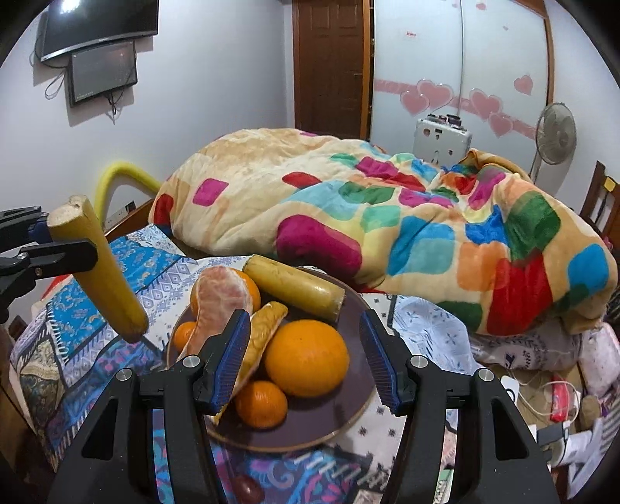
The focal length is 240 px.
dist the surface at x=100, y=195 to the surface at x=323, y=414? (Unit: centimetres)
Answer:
136.5
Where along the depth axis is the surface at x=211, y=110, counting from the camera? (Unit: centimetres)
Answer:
147.0
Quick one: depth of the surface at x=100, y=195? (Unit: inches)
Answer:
34.7
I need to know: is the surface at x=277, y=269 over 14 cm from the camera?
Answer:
yep
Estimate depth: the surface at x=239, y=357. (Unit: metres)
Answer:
0.094
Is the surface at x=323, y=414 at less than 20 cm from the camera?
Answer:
yep
